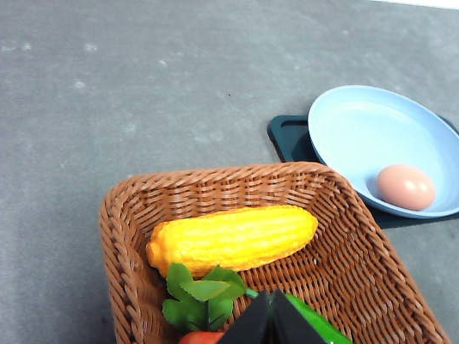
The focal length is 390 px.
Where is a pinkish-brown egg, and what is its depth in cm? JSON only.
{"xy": [405, 187], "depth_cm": 38.5}
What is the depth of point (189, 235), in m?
0.260
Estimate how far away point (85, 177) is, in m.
0.346
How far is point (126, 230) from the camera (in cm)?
25.0
